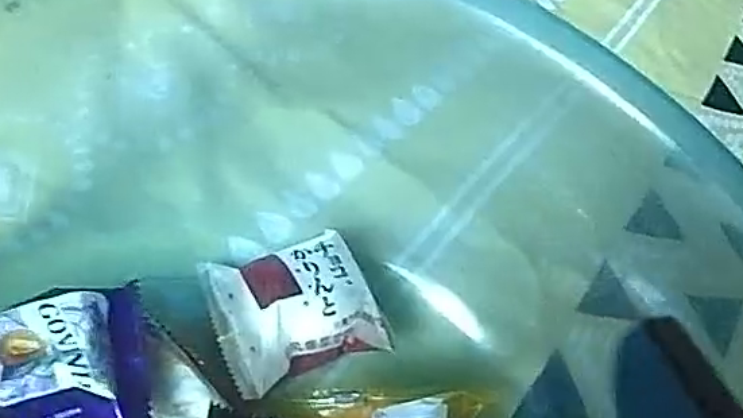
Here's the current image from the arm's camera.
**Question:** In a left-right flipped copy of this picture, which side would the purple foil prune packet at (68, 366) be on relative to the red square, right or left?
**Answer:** right

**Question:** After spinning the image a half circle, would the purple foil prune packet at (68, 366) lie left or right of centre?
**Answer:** right

